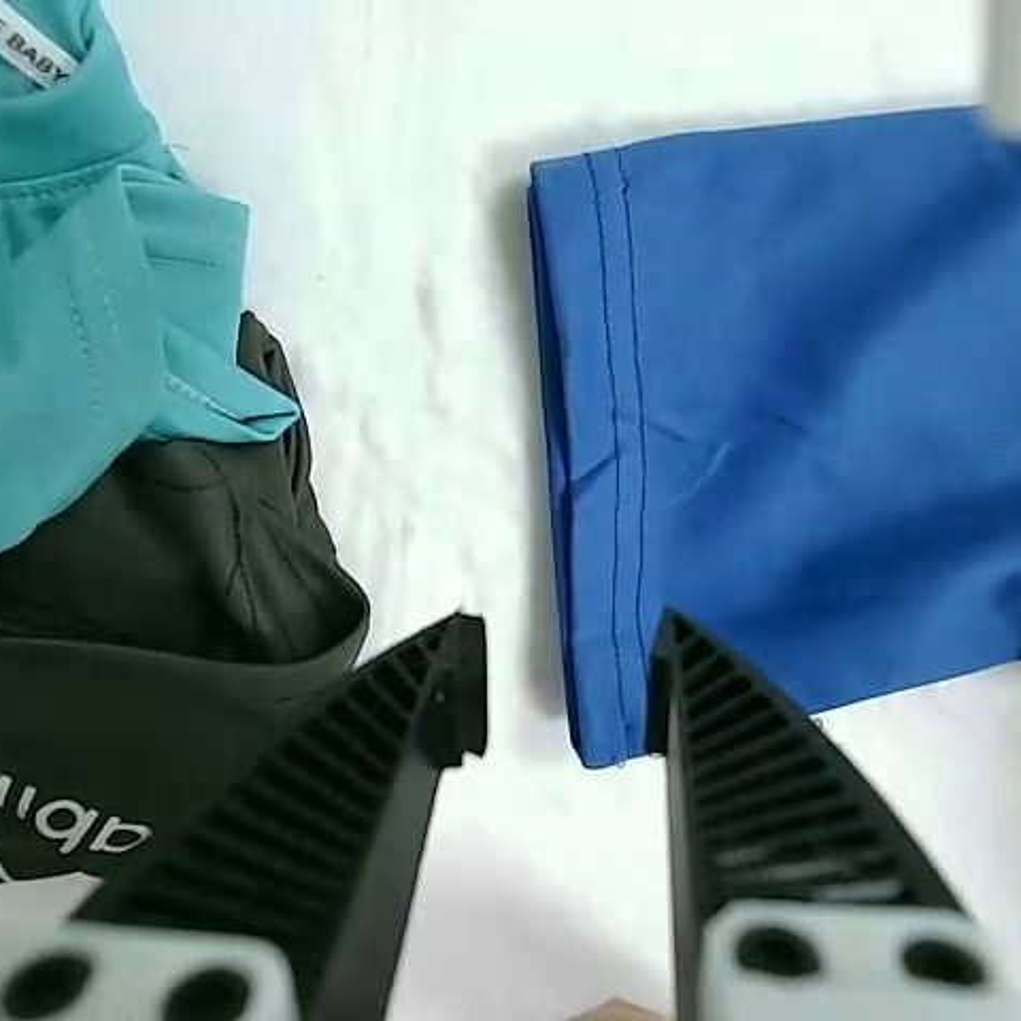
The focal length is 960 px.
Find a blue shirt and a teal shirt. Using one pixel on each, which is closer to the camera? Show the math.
Blue shirt: pixel (849, 428), depth ≈ 24.5 cm
Teal shirt: pixel (20, 322), depth ≈ 18.5 cm
Compare the depths: 18.5 < 24.5
Closer: teal shirt
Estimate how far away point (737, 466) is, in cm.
24.9
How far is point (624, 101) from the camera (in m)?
0.235
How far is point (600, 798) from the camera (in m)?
0.275
